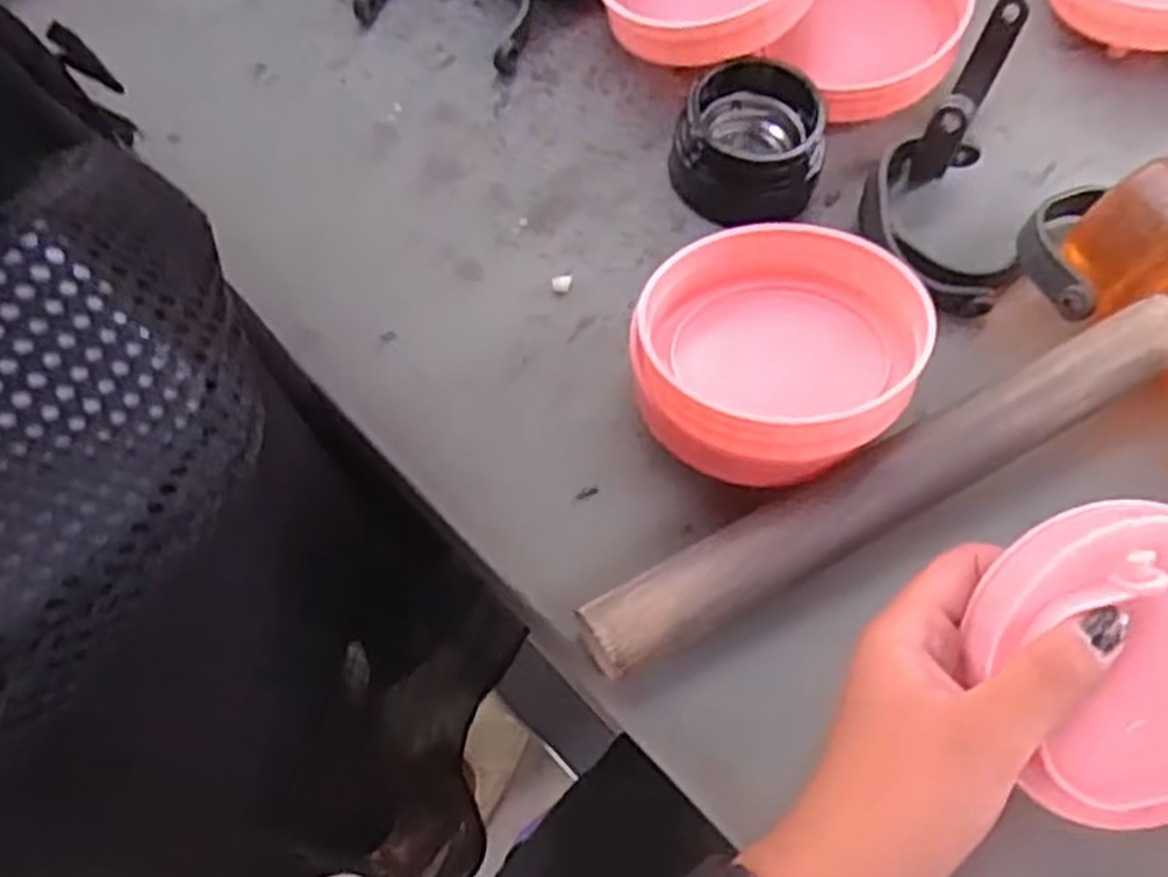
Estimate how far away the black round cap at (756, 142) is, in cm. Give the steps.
Endpoints: (746, 58), (746, 225)
True span: about 6.7 cm
Span in the image = 225 - 58 = 167 px
Focal length: about 940 px
Distance from the camera = focal length * true span / span in the image = 940 * 6.7 / 167 = 37.7 cm
